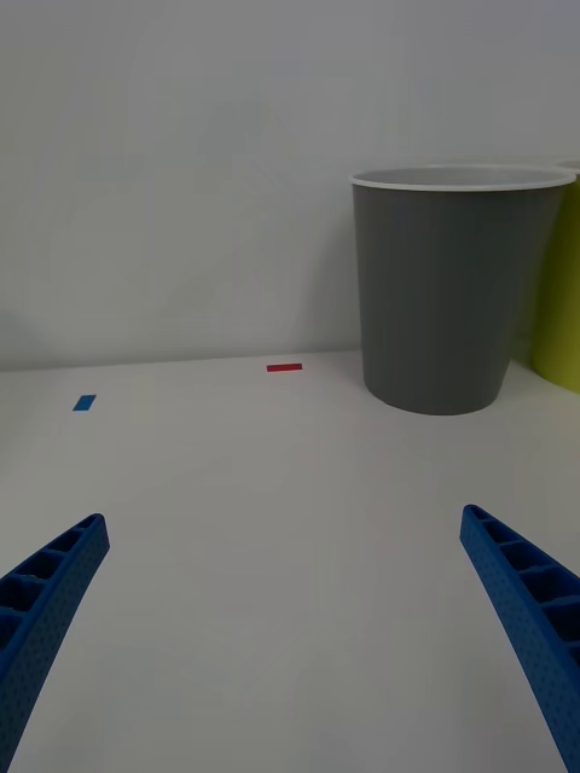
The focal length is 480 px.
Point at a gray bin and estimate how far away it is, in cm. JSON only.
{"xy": [452, 297], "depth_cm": 43.5}
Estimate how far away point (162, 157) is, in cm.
54.2
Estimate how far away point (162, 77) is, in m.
0.51
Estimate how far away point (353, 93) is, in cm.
52.1
